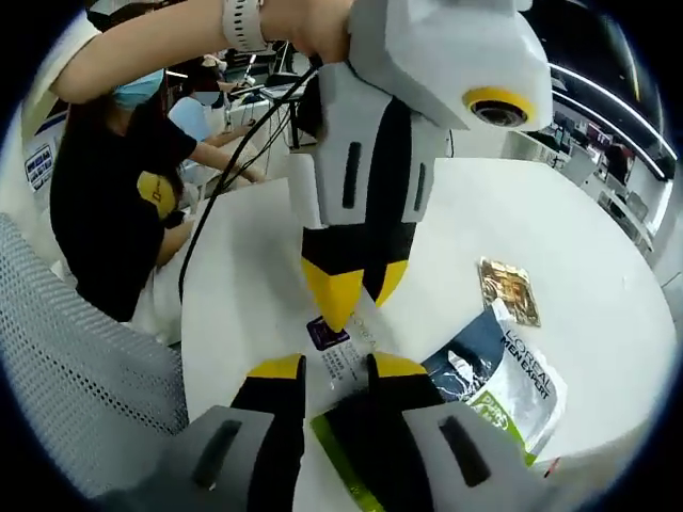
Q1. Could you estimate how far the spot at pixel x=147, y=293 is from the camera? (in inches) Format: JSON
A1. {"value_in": 13.7}

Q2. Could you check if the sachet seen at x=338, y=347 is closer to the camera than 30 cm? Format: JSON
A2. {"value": true}

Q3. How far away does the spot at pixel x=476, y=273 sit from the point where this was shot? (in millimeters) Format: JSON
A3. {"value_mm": 170}

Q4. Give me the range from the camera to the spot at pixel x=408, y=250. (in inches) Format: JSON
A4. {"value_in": 5.0}

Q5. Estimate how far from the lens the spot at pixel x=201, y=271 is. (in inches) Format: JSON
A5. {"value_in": 6.8}

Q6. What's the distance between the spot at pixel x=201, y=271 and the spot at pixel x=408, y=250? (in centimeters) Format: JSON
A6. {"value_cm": 16.9}

